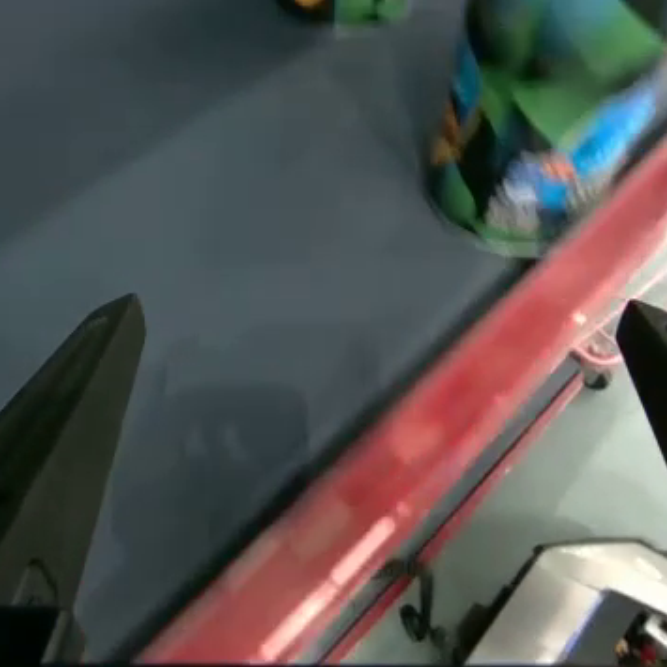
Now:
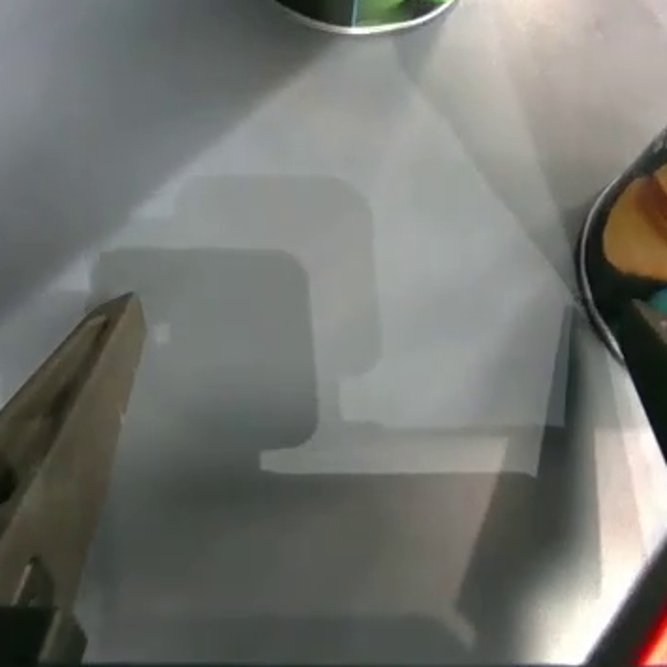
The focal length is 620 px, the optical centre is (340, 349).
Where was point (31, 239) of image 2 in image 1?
[149, 126]
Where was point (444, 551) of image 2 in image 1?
[370, 276]
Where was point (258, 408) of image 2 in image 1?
[271, 208]
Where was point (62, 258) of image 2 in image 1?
[167, 135]
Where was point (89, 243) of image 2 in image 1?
[182, 129]
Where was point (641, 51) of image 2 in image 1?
hidden
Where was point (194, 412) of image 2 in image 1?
[235, 208]
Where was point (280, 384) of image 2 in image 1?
[285, 197]
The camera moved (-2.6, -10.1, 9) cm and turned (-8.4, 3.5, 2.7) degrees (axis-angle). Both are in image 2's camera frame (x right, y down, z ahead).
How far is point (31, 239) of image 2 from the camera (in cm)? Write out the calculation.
In image 1: (149, 126)
Lens distortion: small
With the camera's turn undone = (149, 126) rotated by (8.4, -3.5, -2.7) degrees = (78, 22)
Disparity in y = 22 - 239 = -217 px
Pixels from centre = 22 - 349 = -327 px
Depth = (focal length * move down - pixels from centre * move ahead) / disparity = (620 * (-10.1) - (-327) * 9) / (-217) = (-6262 - (-2943)) / (-217) = -3319 / (-217) = 15.3 cm
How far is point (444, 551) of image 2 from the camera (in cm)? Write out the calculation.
In image 1: (370, 276)
Lens distortion: small
With the camera's turn undone = (370, 276) rotated by (8.4, -3.5, -2.7) degrees = (327, 181)
Disparity in y = 181 - 551 = -370 px
Pixels from centre = 181 - 349 = -168 px
Depth = (focal length * move down - pixels from centre * move ahead) / disparity = (620 * (-10.1) - (-168) * 9) / (-370) = (-6262 - (-1512)) / (-370) = -4750 / (-370) = 12.8 cm
